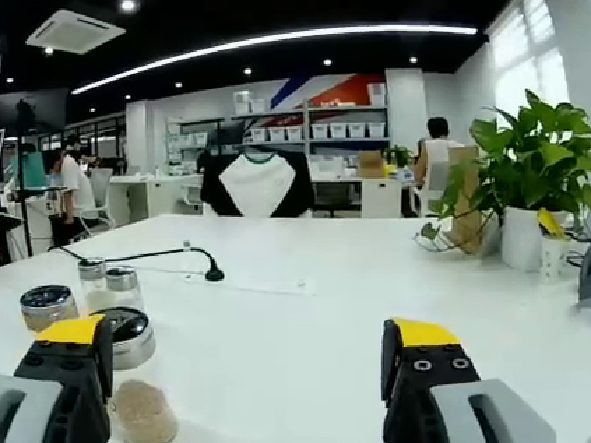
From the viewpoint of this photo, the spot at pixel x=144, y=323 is 0.18 m away.
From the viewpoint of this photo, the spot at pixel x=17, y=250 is 1.39 m away.
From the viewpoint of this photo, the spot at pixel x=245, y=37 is 3.52 m away.
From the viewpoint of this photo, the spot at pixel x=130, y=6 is 2.02 m away.
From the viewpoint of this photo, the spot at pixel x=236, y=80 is 5.02 m away.
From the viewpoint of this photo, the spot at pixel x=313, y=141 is 4.90 m away.
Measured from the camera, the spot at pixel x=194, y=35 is 3.22 m away.
